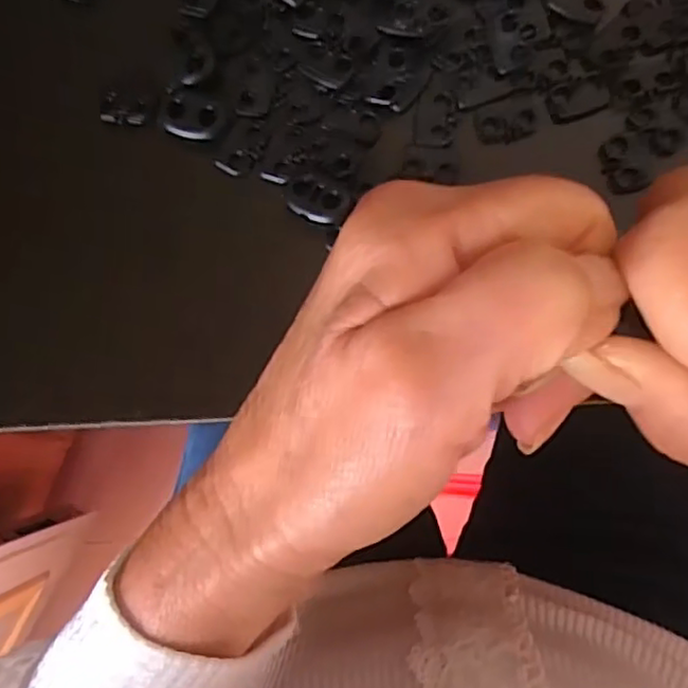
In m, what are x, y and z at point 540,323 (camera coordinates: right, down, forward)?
(0.034, -0.004, 0.117)

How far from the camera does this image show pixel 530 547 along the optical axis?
45.0 cm

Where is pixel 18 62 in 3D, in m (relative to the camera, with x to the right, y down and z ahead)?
(-0.222, -0.191, 0.461)

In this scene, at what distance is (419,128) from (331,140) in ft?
0.09

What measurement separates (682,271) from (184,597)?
4.84 inches

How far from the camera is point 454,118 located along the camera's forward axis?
21.5cm

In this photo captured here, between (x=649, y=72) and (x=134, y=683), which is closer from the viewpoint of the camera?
(x=134, y=683)

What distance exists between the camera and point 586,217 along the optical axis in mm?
136

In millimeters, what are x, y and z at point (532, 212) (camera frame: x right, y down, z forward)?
(37, -26, 132)

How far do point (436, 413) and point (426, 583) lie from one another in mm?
226

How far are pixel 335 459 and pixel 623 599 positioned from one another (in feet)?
1.20

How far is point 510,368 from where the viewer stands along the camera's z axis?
4.66 inches

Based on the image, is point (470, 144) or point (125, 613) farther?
point (470, 144)

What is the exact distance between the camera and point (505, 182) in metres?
0.14

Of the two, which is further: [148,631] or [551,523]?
[551,523]

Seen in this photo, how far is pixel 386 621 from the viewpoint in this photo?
0.30 m

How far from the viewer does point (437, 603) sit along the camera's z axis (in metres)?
0.30

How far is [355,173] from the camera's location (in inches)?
8.12

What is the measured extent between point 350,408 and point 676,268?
0.07 m

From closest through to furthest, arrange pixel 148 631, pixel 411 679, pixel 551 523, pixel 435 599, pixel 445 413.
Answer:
pixel 445 413, pixel 148 631, pixel 411 679, pixel 435 599, pixel 551 523

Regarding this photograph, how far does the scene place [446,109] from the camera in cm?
21.5

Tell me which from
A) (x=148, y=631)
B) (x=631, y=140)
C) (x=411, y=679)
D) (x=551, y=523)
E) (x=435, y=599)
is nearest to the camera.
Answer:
(x=148, y=631)
